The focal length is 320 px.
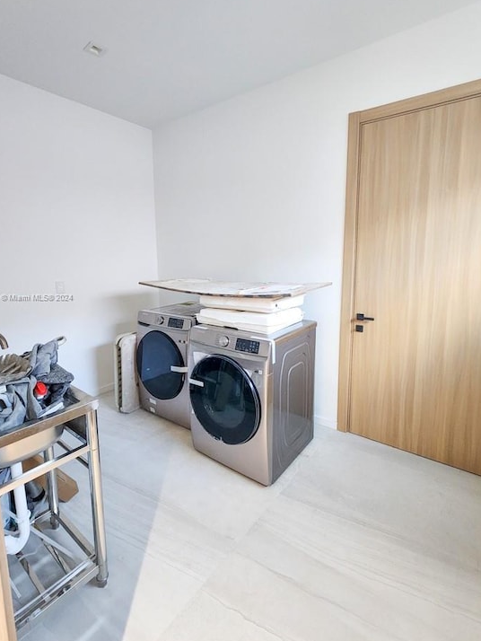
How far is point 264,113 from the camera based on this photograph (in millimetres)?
2454

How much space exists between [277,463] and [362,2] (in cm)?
263

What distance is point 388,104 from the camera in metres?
1.95

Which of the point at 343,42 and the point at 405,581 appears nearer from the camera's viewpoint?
the point at 405,581

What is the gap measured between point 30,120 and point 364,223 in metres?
2.66

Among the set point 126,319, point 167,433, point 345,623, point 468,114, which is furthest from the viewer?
point 126,319

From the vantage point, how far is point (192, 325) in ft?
7.63

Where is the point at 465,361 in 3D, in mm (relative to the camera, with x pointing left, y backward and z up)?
(-1372, -1985, -239)

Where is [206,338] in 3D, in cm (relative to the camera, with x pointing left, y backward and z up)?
(21, -209, -11)

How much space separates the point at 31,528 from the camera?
1.60m

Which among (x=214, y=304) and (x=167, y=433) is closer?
(x=214, y=304)

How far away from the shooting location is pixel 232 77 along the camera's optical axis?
7.57 feet

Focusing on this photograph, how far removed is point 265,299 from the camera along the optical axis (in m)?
1.91

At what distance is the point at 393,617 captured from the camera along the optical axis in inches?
52.9

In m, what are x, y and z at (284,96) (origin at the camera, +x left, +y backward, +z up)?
(-0.33, -2.34, 1.71)

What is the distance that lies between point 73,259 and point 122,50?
5.40 ft

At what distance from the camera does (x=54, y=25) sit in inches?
68.4

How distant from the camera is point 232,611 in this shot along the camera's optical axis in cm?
137

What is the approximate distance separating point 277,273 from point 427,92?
4.93ft

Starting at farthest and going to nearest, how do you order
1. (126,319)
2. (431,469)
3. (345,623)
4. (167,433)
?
(126,319)
(167,433)
(431,469)
(345,623)

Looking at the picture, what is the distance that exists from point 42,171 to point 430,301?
305 centimetres

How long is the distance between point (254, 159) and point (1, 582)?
8.90 ft

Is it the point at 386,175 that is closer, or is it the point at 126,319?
the point at 386,175
